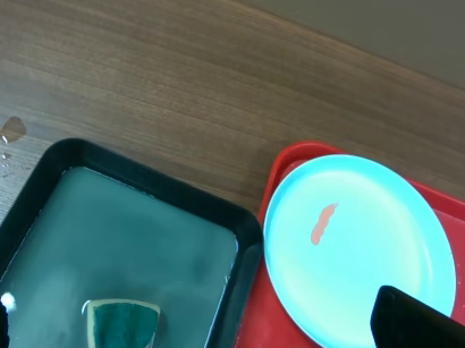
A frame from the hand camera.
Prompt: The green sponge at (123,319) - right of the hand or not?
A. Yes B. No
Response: B. No

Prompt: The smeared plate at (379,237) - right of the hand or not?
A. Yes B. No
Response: A. Yes

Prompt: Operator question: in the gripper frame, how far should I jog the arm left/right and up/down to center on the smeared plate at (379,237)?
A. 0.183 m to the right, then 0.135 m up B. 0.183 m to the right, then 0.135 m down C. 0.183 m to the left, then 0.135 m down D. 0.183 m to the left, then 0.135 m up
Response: B. 0.183 m to the right, then 0.135 m down

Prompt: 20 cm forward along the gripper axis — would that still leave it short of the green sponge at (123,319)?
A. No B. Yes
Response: A. No

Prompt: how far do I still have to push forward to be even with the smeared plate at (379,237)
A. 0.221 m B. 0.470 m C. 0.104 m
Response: A. 0.221 m

